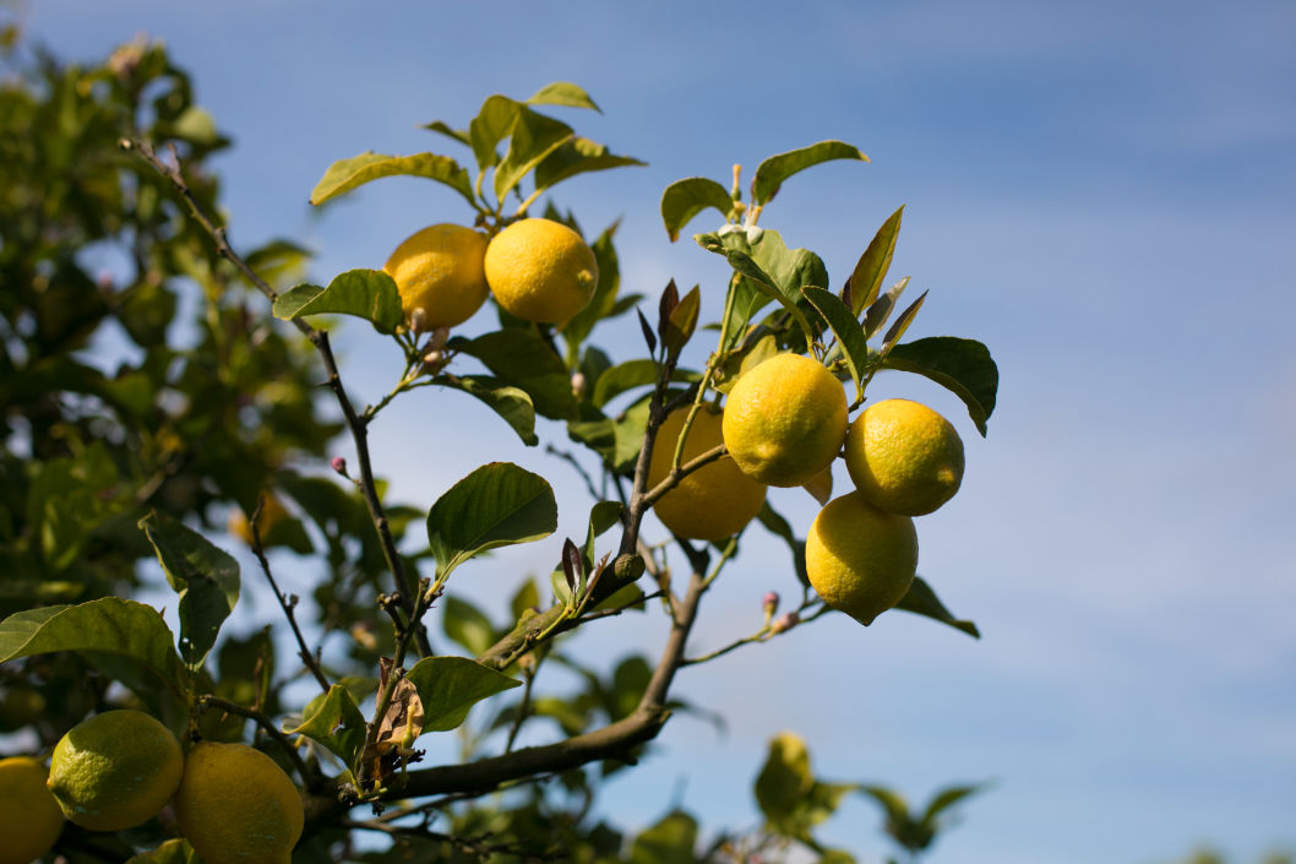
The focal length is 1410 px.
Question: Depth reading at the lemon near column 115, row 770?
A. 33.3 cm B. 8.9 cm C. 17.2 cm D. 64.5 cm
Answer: D.

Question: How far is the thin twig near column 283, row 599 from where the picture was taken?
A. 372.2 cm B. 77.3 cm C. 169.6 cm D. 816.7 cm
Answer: B.

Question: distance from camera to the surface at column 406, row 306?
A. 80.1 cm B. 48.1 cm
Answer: A.

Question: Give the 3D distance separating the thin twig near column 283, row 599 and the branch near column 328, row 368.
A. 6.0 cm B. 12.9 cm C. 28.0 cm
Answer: B.

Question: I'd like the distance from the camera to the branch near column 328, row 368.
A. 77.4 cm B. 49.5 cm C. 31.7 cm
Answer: A.

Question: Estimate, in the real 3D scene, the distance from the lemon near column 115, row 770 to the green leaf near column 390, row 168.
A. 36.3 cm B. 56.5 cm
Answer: A.

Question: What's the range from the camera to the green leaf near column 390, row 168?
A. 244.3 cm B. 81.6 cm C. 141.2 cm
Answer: B.

